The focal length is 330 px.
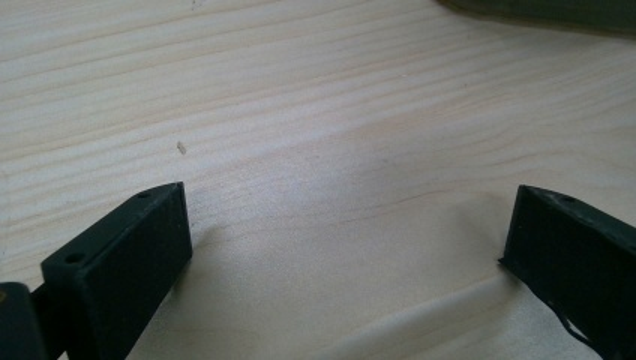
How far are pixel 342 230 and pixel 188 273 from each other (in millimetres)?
48

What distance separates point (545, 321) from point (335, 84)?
0.335 feet

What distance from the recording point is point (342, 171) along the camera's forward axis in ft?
0.363

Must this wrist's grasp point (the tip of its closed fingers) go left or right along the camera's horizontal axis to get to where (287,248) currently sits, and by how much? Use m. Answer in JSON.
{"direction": "left", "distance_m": 0.019}

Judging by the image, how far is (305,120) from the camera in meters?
0.120

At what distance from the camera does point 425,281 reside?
9.4 cm

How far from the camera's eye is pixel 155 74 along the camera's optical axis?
0.131 m

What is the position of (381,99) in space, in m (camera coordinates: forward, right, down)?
(0.124, 0.024, -0.031)

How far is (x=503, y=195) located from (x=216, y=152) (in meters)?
0.098

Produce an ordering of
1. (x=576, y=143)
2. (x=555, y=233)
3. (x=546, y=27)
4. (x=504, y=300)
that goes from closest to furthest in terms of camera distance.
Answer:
(x=555, y=233)
(x=504, y=300)
(x=576, y=143)
(x=546, y=27)

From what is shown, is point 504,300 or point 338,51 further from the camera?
point 338,51

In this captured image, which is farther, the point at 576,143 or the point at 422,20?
the point at 422,20

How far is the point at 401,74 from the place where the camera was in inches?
5.10

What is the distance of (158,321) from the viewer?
0.296ft

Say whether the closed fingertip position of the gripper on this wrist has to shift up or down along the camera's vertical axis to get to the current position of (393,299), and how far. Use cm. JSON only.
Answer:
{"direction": "down", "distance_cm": 2.6}

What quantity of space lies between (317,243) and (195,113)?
0.067 meters

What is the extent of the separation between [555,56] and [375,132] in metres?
0.086

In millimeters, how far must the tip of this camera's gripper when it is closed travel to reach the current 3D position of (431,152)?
34

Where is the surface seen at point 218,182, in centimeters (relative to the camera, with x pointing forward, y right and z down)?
(10.9, -3.4, 0.1)

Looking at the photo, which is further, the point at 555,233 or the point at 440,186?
the point at 440,186

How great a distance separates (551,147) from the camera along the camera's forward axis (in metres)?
0.114

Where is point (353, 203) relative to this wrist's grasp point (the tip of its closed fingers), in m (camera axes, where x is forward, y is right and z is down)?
(-0.008, 0.002, 0.000)

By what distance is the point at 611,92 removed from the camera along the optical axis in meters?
0.125

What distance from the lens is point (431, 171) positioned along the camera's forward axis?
0.361 feet

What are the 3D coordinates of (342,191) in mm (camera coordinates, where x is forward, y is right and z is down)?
(107, 8, 4)

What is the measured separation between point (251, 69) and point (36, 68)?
0.290 feet

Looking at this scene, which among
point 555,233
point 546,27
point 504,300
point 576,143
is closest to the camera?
point 555,233
